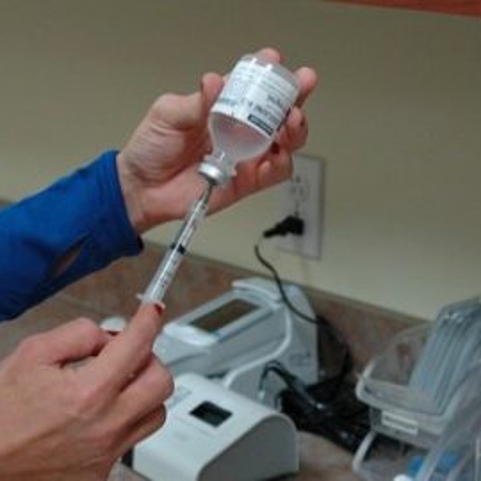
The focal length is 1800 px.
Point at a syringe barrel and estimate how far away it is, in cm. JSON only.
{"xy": [177, 250], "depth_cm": 122.6}
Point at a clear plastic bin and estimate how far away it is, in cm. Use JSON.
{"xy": [415, 405], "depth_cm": 142.5}
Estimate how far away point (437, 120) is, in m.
1.523
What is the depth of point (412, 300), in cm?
158.7
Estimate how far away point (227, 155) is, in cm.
122.8
